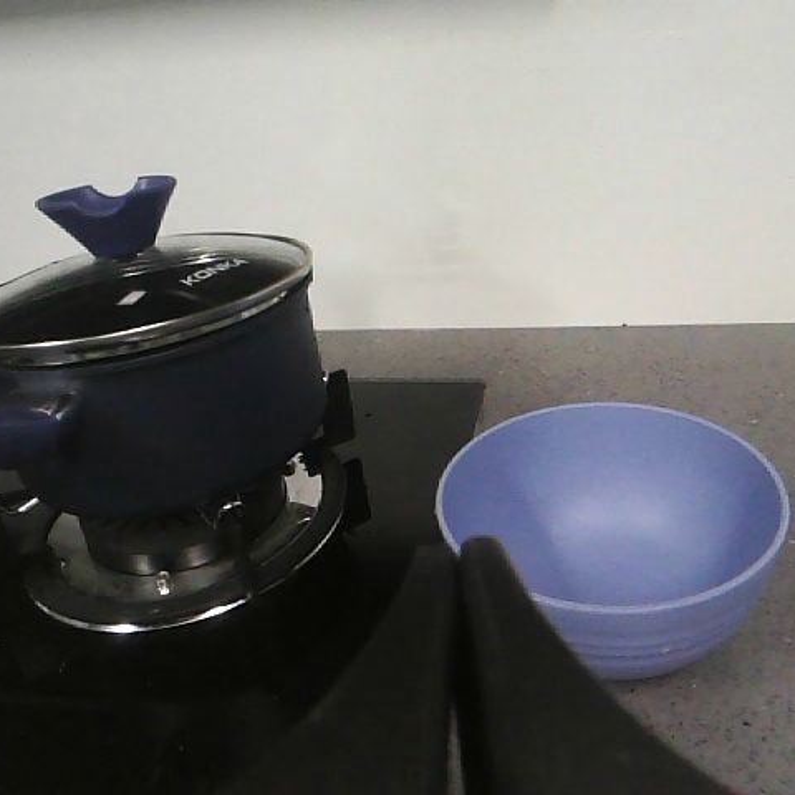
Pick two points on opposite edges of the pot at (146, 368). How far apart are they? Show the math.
Real size ≈ 15.0 cm
Edge pixels: (126, 194), (126, 515)
Apparent size = 515 - 194 = 321 px
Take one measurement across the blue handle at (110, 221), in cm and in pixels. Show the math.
Real size ≈ 3.0 cm
Edge pixels: (106, 195), (116, 257)
Apparent size = √((116 - 106)² + (257 - 195)²) = 63 px
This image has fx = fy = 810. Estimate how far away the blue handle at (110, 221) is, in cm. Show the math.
Distance from the camera = focal length · real size / apparent size = 810 · 3.0 / 63 = 38.6 cm
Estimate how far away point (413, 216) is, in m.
0.65
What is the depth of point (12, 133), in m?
0.67
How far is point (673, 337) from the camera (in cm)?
64.3
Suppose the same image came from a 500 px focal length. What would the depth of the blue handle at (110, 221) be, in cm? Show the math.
Distance from the camera = focal length · real size / apparent size = 500 · 3.0 / 63 = 23.8 cm
